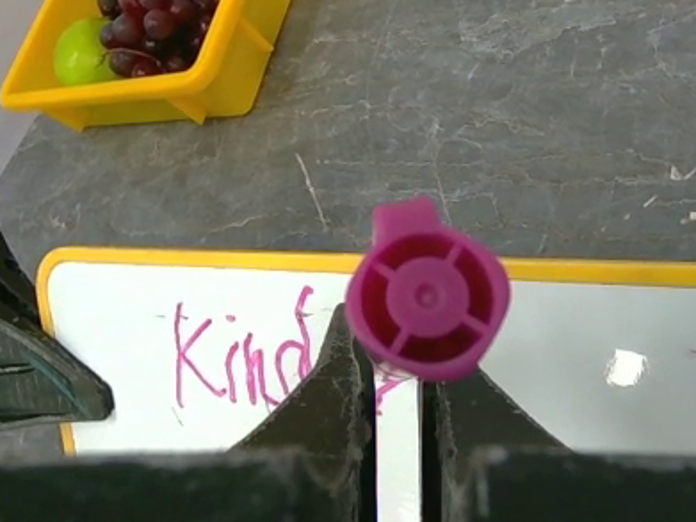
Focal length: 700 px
For this image, determine the depth of the marker at <429, 293>. Round it. Don't use digits. -> eight centimetres
Could you estimate how far the point at <143, 95> is from the camera? Round it. Don't use digits. -> forty-nine centimetres
Can you tell me whether the point at <269, 351> or the point at <186, 27> is closer to the camera? -> the point at <269, 351>
Which is nearer to the camera, would you say: the point at <73, 61> or the point at <673, 218>? -> the point at <673, 218>
Find which of the point at <597, 166> and the point at <145, 161> lies farther from the camera. -> the point at <145, 161>
Estimate the real-world distance between the point at <145, 161> and the marker at <429, 293>. Round it. Don't use digits. -> fifty-one centimetres
